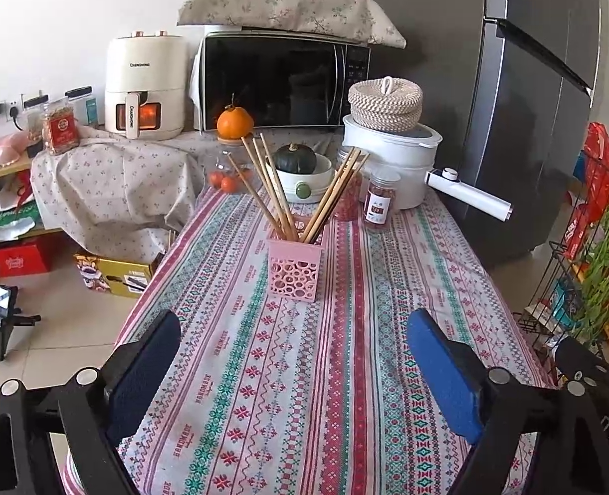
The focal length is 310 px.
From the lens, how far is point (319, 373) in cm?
34.7

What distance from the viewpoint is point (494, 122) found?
0.613m

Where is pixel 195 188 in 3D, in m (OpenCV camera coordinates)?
(-0.290, -0.156, 0.772)

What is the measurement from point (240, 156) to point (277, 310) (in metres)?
0.414

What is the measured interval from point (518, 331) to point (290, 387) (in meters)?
0.372

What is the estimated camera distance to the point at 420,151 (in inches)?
23.46

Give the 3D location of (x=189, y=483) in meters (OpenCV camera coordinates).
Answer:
(-0.105, 0.225, 0.212)

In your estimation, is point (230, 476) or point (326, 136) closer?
point (230, 476)

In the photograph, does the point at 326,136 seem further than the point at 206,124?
Yes

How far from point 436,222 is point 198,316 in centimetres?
55.2

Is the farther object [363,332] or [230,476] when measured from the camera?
[363,332]

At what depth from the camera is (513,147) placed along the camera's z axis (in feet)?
2.280

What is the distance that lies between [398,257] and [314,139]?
471mm

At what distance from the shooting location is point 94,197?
2.204 ft

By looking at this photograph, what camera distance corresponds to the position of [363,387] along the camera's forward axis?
332 millimetres

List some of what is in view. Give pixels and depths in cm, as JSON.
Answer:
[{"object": "black microwave", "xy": [279, 81], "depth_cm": 70.3}, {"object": "floral cover", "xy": [296, 6], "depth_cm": 57.5}, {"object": "pale tiled floor", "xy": [61, 305], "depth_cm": 72.4}, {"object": "cream air fryer", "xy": [144, 95], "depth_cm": 64.5}, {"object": "table", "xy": [246, 405], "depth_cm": 30.2}, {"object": "tall dark-grey refrigerator", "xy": [528, 56], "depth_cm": 53.3}]

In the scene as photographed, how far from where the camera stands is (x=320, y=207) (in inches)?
17.03

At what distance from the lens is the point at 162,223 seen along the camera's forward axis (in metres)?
0.821
